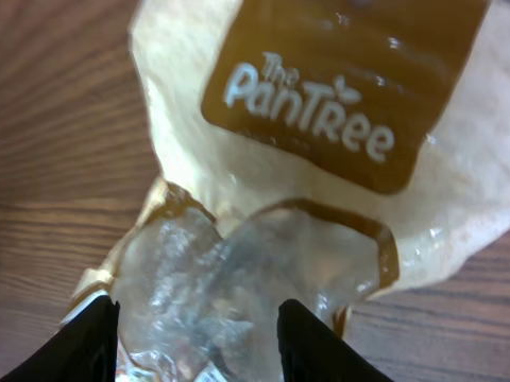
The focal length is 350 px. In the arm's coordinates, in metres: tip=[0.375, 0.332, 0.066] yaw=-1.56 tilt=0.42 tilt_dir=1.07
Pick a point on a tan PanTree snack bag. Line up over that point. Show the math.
Tan PanTree snack bag: pixel (351, 111)
Spot straight below the gripper: (247, 257)
Offset right in the picture ≈ 0.032 m
Offset up in the picture ≈ 0.055 m
Picture right, in the arm's axes = (cos(yaw), sin(yaw)) = (cos(-1.56), sin(-1.56)) = (0.011, -1.000)
Picture up, in the arm's axes = (-sin(yaw), cos(yaw)) = (1.000, 0.011)
Move = offset right × picture right + offset up × picture up = 0.032 × (0.011, -1.000) + 0.055 × (1.000, 0.011) = (0.055, -0.031) m
Target = tip + move = (0.375, 0.332) + (0.055, -0.031) = (0.430, 0.301) m
Distance to move = √(0.055² + (-0.031)²) = 0.063 m
Lined up already (within 0.02 m)? 0.063 ≥ 0.02, so no
